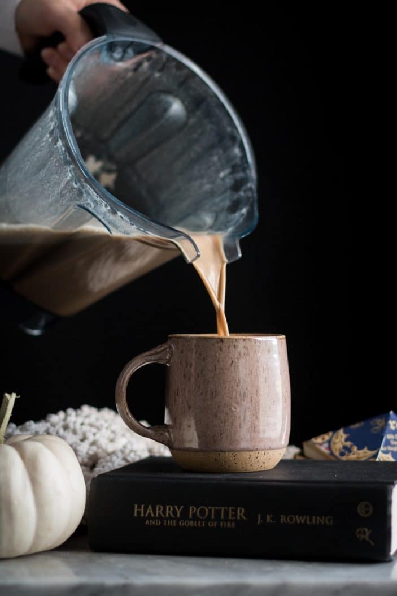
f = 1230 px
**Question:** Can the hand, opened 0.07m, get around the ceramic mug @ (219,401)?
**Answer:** no

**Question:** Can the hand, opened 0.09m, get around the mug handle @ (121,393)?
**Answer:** yes

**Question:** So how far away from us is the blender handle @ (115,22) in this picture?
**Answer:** 0.92m

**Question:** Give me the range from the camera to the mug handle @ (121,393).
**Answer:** 0.83m

